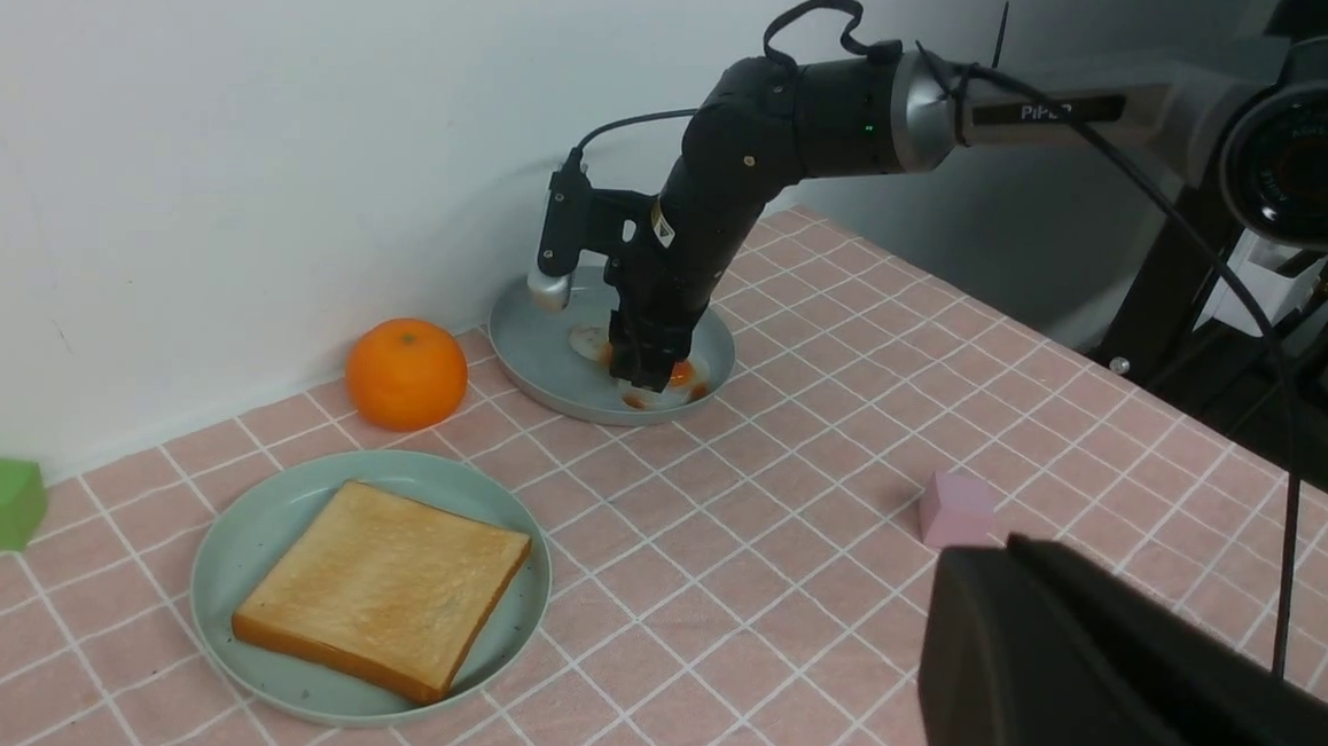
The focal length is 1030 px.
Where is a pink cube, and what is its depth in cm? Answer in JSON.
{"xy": [958, 505], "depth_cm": 64.5}
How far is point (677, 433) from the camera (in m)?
0.72
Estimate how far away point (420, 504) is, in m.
0.60
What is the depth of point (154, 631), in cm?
53.2
